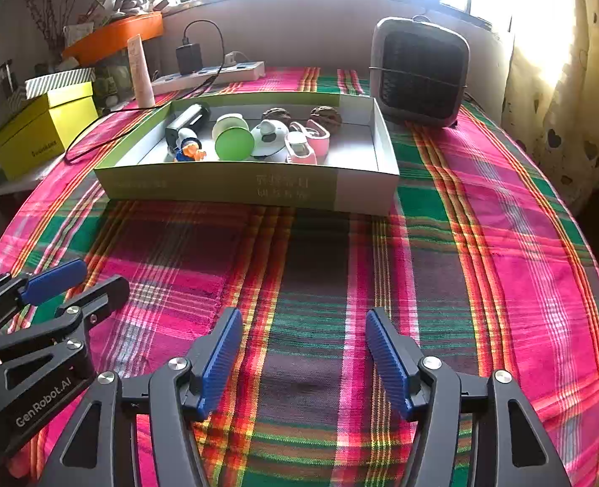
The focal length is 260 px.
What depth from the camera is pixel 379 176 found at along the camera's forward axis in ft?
0.470

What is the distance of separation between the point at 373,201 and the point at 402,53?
0.202 m

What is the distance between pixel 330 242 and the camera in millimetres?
155

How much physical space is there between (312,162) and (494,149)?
0.267m

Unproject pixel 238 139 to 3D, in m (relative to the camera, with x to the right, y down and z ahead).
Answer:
(-0.050, -0.084, 0.192)

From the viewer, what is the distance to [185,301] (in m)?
0.130

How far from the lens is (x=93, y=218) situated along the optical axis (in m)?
0.177

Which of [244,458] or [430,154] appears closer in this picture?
[244,458]

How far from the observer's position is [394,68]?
0.747 ft

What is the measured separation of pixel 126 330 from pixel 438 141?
33.0 cm

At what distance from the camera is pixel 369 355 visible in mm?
111

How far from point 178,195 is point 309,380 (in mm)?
154

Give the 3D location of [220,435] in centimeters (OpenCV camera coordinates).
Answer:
(-3.5, 8.4, 8.6)

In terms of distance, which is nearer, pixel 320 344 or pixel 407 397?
pixel 407 397

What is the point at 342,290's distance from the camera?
0.134 meters

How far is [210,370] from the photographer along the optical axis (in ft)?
0.231

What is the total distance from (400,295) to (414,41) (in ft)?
0.875

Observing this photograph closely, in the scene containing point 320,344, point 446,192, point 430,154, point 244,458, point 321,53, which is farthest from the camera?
point 321,53

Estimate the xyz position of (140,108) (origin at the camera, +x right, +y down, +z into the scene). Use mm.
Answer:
(-269, -229, 333)

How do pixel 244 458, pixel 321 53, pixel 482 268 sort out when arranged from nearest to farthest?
1. pixel 244 458
2. pixel 482 268
3. pixel 321 53

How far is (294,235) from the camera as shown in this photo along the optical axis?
0.519ft

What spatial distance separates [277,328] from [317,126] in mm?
179

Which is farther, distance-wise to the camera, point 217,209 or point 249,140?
point 249,140
